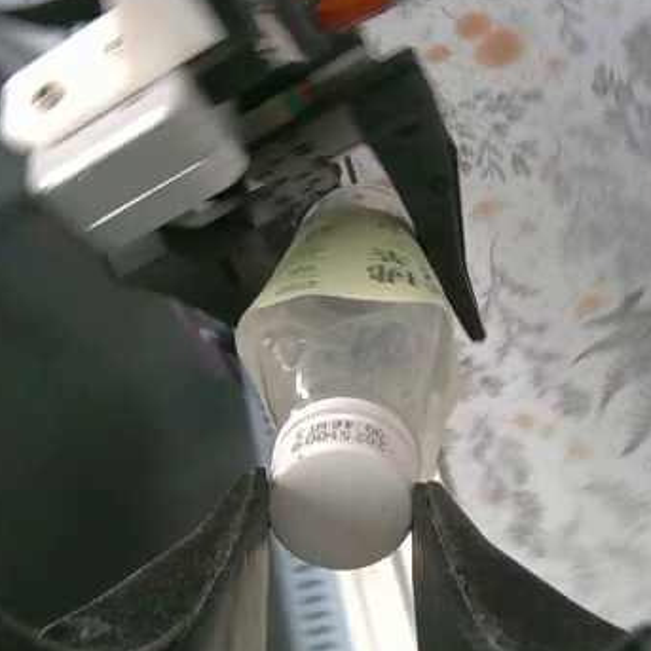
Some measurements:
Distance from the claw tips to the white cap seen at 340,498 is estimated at 0.7 cm.
